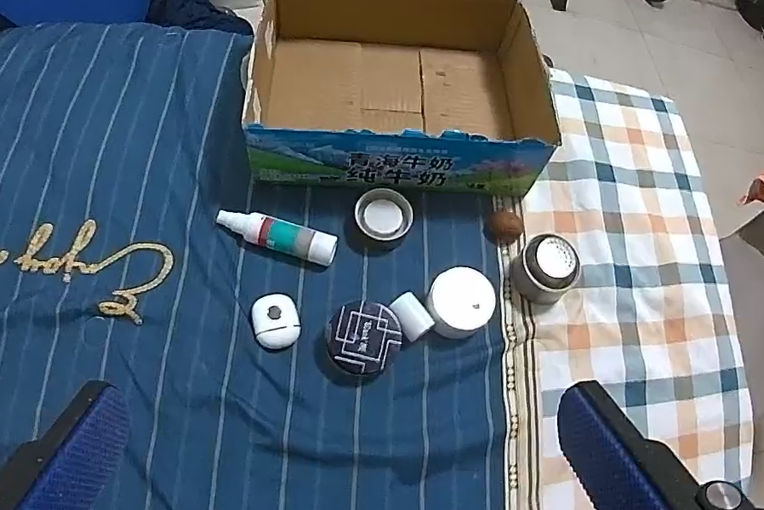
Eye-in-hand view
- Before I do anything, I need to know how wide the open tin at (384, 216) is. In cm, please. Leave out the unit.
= 6.5
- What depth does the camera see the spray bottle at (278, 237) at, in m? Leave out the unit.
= 0.539
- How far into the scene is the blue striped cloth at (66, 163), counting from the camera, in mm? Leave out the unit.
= 578
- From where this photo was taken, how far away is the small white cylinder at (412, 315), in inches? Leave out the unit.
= 20.0
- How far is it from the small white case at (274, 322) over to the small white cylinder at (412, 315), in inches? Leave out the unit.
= 5.3
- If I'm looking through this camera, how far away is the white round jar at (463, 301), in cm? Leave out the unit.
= 51.2
